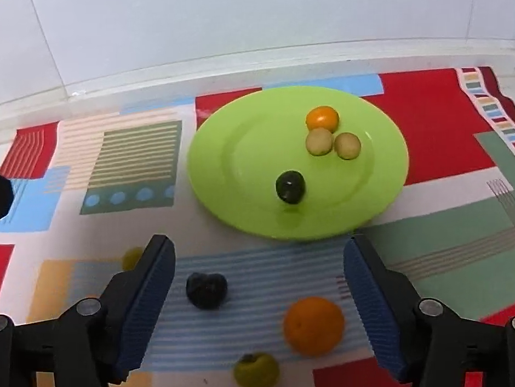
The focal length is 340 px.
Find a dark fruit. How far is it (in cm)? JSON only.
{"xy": [289, 186], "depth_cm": 28.6}
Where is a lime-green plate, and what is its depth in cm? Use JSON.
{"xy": [244, 167], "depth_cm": 33.4}
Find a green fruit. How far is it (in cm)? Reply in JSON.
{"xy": [255, 373], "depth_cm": 17.2}
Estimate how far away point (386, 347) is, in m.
0.071
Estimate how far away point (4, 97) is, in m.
0.400
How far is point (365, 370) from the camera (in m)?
0.182
